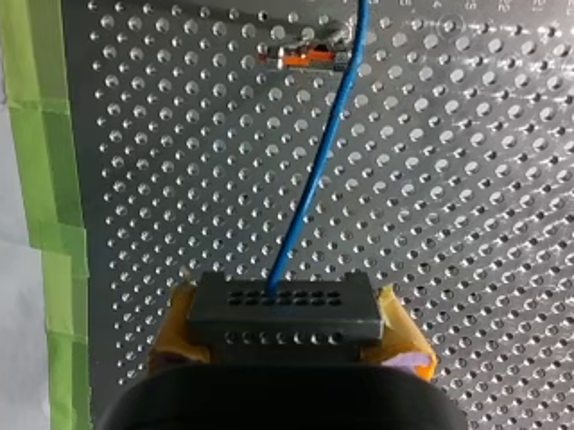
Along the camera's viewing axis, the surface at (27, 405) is 20.7 in out.
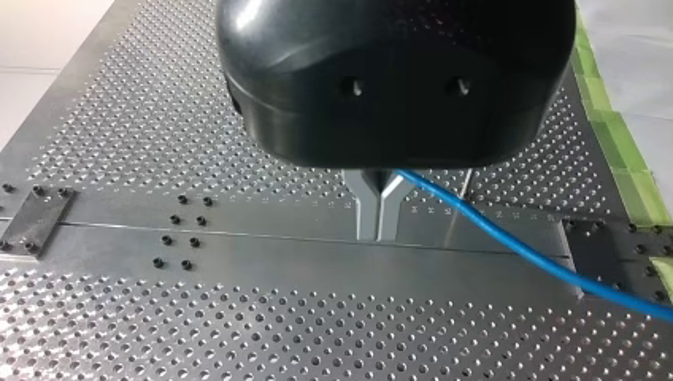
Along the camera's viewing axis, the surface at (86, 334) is 18.3 in out.
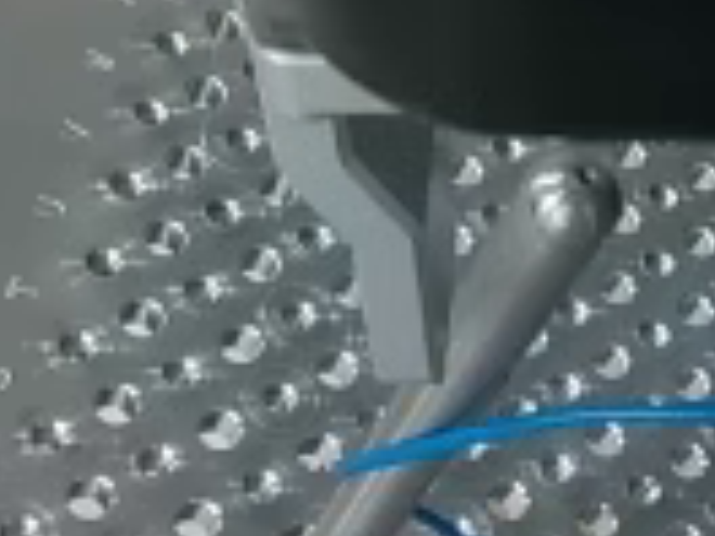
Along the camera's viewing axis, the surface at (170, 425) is 13.0 in out.
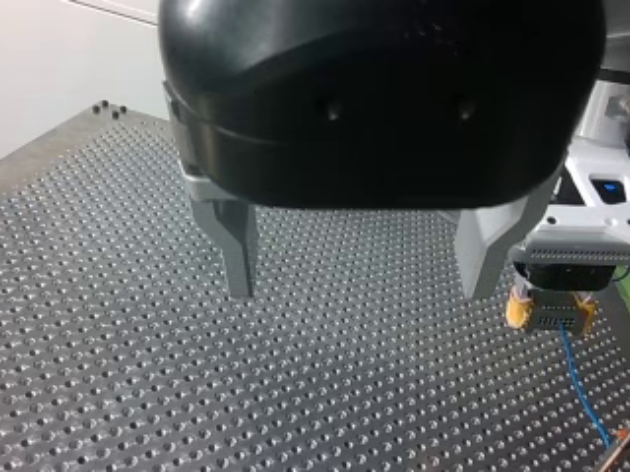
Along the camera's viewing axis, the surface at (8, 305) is 20.2 in out.
